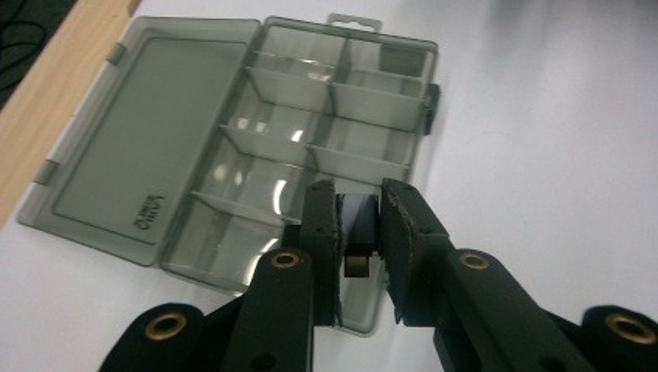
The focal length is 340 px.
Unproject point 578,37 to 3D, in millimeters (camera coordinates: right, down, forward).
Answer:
(205, -122, 275)

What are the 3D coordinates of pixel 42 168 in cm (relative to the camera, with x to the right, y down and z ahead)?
(-22.3, -1.4, 26.0)

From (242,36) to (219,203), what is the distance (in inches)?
5.81

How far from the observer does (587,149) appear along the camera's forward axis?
9.60 inches

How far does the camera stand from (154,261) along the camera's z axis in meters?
0.204

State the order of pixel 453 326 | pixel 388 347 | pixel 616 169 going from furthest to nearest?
pixel 616 169 > pixel 388 347 > pixel 453 326

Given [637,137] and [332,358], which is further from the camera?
[637,137]

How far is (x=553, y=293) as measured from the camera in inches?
8.47

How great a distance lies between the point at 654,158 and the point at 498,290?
0.886ft

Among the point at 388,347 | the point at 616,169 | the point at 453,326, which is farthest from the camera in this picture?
the point at 616,169

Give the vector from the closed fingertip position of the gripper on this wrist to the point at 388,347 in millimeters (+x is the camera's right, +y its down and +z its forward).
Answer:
(28, 95, 98)

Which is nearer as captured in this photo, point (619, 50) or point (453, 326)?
point (453, 326)

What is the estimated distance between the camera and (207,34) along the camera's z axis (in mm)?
289

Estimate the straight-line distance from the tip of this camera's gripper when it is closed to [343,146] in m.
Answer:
0.149

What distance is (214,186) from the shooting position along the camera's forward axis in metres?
0.252

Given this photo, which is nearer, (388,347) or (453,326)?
(453,326)

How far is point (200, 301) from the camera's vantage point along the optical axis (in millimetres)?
229

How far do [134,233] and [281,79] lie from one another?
0.489 ft

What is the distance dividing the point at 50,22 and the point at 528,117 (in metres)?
1.668

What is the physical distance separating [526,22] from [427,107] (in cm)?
14.6

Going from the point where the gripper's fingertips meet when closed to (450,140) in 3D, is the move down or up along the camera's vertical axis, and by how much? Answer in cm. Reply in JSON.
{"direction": "up", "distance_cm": 4.2}

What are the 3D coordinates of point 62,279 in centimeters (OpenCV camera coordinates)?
(-19.3, 6.8, 24.2)

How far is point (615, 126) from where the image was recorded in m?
0.248

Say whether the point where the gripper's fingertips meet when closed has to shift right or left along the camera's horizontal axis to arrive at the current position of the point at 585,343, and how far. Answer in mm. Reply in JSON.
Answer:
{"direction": "right", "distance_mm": 34}

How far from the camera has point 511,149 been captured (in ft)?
0.814

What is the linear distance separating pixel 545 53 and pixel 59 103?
1.438ft

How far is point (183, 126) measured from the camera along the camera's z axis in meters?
0.271
